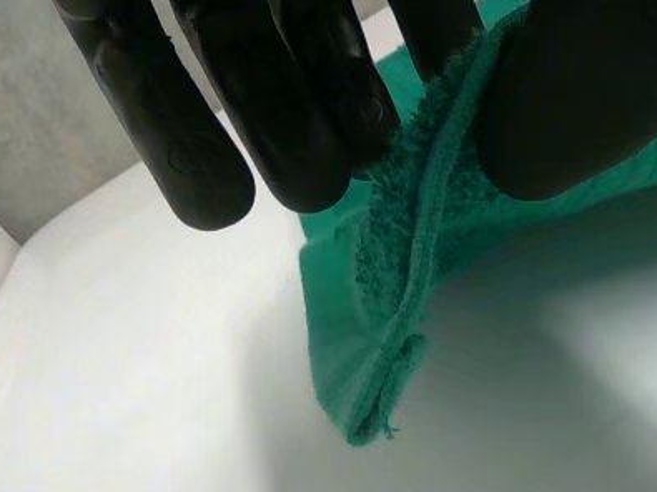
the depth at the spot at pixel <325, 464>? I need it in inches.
7.9 inches
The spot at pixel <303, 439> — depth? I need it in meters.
0.215 meters
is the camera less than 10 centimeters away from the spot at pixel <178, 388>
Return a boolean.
False
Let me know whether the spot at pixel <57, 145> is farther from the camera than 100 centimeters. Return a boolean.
False
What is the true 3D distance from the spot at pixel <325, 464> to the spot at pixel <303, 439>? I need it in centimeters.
1.7 centimeters
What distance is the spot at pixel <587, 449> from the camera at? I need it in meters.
0.153 meters
